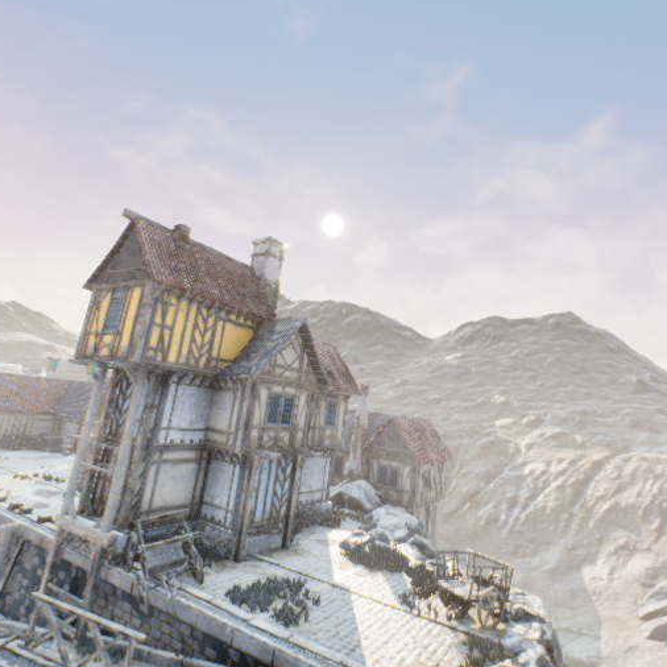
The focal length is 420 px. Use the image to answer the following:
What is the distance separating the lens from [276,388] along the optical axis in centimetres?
1929

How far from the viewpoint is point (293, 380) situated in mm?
20161

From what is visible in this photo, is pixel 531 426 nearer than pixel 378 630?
No

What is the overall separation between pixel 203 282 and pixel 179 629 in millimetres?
12076

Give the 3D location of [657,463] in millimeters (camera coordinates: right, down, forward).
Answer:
(42228, 16848, 53615)

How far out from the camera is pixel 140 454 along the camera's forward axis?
17.0 metres

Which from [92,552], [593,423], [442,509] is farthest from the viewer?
[593,423]

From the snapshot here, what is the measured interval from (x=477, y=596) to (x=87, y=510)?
14.8 m

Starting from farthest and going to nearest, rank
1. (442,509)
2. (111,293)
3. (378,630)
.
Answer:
(442,509), (111,293), (378,630)

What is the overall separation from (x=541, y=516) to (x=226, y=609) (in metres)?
46.9

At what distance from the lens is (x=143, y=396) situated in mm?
18164

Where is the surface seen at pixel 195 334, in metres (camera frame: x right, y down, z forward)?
(-5.63, -0.03, 17.94)

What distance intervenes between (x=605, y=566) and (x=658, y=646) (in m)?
10.3

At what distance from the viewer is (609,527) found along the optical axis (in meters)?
45.5

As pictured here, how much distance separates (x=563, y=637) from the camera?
110 feet

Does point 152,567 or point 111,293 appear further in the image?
point 111,293

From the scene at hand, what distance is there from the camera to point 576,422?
72.9 meters

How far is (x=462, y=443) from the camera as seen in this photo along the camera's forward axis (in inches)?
2739

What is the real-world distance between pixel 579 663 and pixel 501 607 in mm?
24956

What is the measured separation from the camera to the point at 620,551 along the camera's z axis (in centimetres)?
4213

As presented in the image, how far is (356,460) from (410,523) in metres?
8.30

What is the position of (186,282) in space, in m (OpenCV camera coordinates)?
(-5.89, -2.10, 17.41)

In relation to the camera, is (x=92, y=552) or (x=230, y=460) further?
(x=230, y=460)
